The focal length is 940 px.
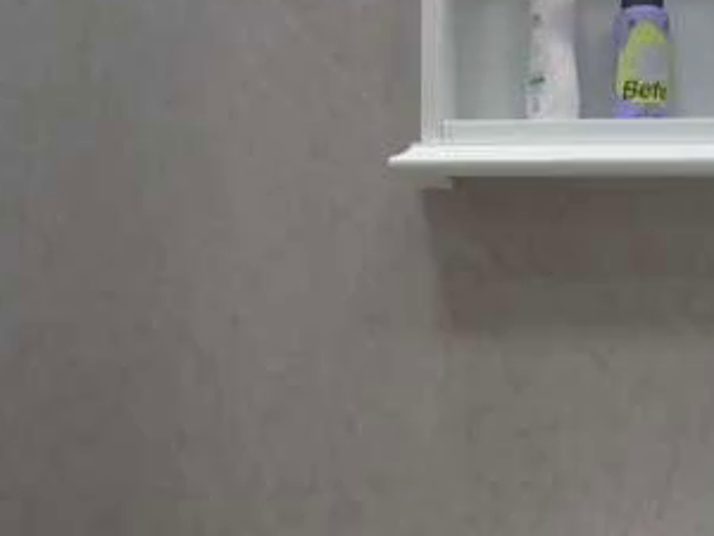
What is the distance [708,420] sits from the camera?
78.5 centimetres

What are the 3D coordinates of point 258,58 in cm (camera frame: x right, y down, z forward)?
(-8.6, -18.8, 90.5)

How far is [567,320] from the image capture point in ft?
2.694

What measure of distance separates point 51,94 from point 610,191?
20.96 inches

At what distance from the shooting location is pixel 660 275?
801 millimetres

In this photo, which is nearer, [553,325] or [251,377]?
[553,325]

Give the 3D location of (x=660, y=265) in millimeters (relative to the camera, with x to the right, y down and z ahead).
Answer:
(265, -3, 801)

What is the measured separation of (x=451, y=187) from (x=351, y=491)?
0.297 metres

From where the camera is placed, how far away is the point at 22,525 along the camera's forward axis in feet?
3.134

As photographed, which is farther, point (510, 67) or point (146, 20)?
point (146, 20)

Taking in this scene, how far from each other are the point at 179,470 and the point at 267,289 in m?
0.197

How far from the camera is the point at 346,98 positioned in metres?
0.882

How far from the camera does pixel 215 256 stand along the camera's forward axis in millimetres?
910

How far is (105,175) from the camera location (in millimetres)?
938

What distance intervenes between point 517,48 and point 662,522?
0.439 meters

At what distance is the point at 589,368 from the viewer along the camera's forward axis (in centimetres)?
81.5

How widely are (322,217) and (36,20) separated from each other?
1.086 feet

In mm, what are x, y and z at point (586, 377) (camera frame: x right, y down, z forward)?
(205, 97, 815)

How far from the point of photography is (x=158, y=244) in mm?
924

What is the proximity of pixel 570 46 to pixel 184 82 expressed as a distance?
14.18 inches
